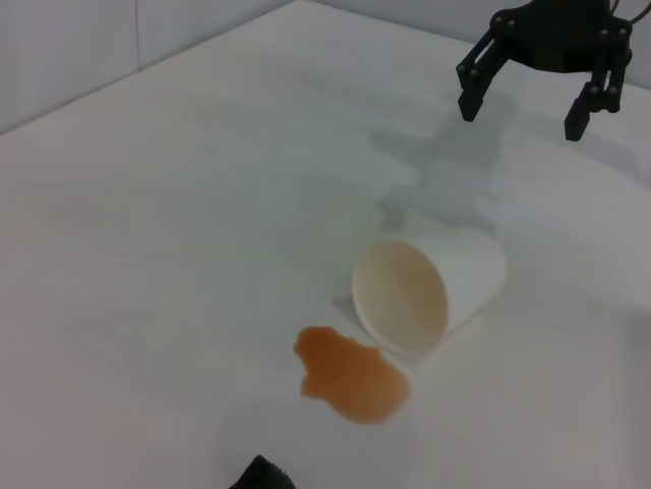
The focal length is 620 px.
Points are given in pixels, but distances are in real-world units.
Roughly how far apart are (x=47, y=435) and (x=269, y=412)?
0.11m

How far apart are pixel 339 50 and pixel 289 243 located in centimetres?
42.5

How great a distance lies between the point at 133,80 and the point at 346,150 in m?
0.23

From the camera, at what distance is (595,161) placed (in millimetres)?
629

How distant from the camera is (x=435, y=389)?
1.175 feet

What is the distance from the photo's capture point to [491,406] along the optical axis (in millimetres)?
354

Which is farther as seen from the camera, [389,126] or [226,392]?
[389,126]

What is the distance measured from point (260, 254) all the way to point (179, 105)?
0.24 m

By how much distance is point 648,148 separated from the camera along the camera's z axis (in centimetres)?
67.3

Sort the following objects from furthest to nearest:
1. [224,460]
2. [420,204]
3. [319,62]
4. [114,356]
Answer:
[319,62] > [420,204] > [114,356] > [224,460]

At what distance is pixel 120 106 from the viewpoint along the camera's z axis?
0.59 meters

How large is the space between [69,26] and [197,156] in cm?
16.2

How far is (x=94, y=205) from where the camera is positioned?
45.6cm

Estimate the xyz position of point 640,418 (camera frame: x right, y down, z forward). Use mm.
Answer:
(186, 99, 362)

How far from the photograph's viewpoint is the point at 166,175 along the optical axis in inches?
19.73

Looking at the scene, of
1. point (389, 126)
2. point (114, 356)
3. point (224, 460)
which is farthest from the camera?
point (389, 126)

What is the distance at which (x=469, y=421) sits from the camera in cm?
34.3

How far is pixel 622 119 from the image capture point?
2.388 feet

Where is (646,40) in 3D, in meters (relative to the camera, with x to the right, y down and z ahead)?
(0.423, -0.267, 0.807)

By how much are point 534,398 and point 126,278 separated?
0.26m

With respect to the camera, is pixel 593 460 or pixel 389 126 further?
pixel 389 126

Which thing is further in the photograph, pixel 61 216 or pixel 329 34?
pixel 329 34

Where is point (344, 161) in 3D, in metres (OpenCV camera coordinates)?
(0.023, -0.078, 0.562)
